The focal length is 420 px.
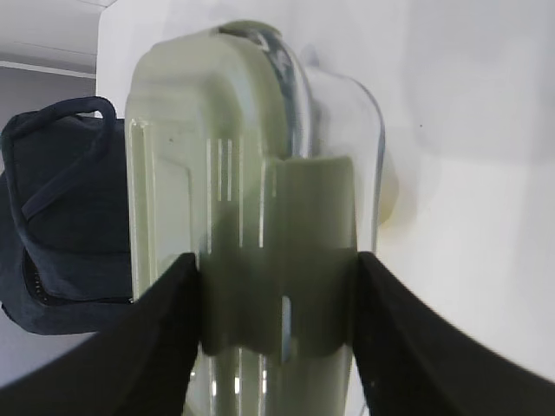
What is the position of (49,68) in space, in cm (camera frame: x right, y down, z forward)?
(-57.0, -30.7, 106.5)

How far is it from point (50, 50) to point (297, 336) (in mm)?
1082

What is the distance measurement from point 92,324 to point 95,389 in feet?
1.189

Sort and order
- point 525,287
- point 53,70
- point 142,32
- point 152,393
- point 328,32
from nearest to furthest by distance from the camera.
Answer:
point 152,393
point 525,287
point 328,32
point 142,32
point 53,70

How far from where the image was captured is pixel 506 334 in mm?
220

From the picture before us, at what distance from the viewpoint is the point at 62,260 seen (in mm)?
343

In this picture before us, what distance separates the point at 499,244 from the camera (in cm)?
22.2

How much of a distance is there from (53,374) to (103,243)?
315mm

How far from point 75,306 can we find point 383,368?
0.343 meters

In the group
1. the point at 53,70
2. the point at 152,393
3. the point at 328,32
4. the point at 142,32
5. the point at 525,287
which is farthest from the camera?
the point at 53,70

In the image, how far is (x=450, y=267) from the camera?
0.244m

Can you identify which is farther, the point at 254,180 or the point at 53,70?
the point at 53,70

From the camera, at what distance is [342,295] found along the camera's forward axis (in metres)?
0.103

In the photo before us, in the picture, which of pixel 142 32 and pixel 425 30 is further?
pixel 142 32

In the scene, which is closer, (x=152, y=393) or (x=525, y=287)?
(x=152, y=393)

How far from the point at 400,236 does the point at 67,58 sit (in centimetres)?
101.0

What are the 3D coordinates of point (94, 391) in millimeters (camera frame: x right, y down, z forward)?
(-26, 28, 61)

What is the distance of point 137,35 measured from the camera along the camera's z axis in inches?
26.99

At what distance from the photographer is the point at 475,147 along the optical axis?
23.0 cm

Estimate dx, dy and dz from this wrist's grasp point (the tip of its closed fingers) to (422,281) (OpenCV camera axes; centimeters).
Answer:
(8.8, 2.8, 13.7)

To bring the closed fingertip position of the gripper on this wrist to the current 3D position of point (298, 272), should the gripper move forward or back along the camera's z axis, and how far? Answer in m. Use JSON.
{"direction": "back", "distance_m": 0.026}

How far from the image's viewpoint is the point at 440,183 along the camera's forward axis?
0.811 feet

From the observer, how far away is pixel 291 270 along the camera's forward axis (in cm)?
9.5

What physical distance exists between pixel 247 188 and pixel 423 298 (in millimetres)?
200

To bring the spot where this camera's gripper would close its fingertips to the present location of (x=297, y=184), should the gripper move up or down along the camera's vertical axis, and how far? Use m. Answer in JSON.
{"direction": "up", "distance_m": 0.027}

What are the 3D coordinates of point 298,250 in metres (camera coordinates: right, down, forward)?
(0.004, 0.013, 0.095)

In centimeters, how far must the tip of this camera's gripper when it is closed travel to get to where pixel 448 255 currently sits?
15.7
